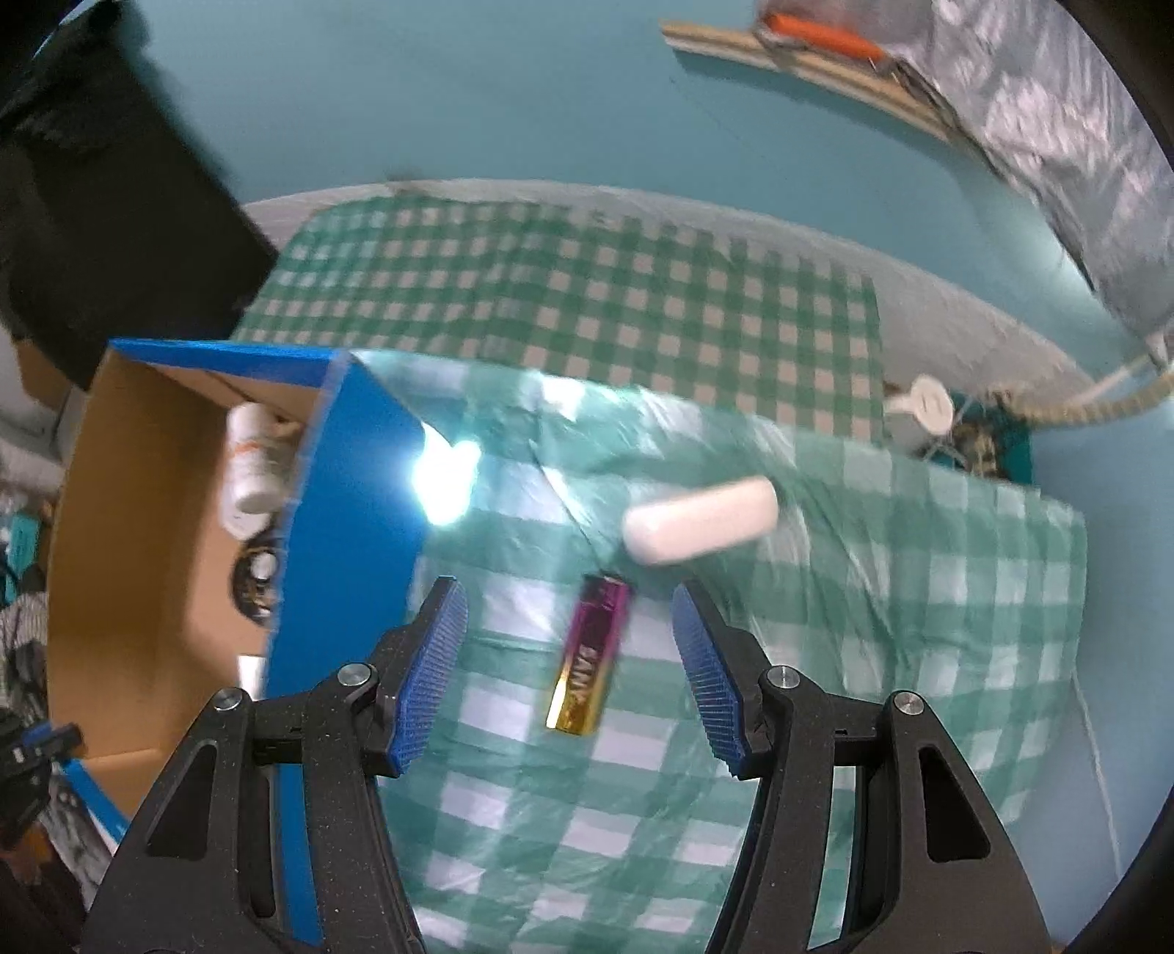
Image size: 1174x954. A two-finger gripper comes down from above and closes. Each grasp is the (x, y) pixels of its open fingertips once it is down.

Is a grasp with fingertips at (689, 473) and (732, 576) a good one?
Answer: Yes

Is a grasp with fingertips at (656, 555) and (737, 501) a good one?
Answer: No

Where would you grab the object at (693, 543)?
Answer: [[685, 480], [710, 576]]

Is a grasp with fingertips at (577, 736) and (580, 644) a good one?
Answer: No

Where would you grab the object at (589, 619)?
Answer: [[543, 644], [635, 666]]

